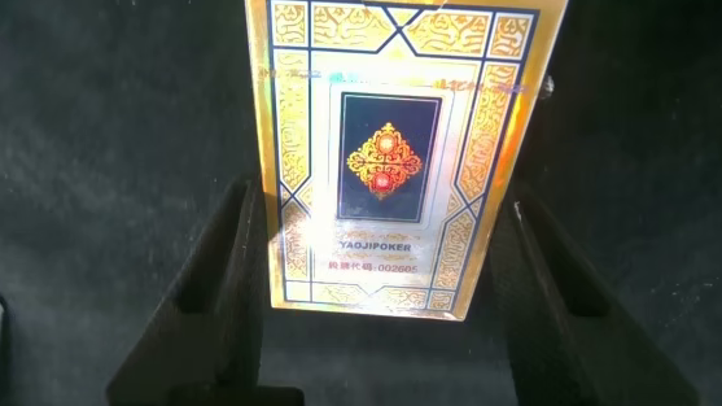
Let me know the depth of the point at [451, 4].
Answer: 8.6 centimeters
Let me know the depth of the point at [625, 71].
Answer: 9.6 centimeters
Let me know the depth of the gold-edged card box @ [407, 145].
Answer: 10.4 centimeters
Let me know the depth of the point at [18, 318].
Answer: 15.9 centimeters
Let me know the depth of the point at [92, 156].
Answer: 11.3 centimeters
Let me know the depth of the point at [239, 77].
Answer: 9.9 centimeters
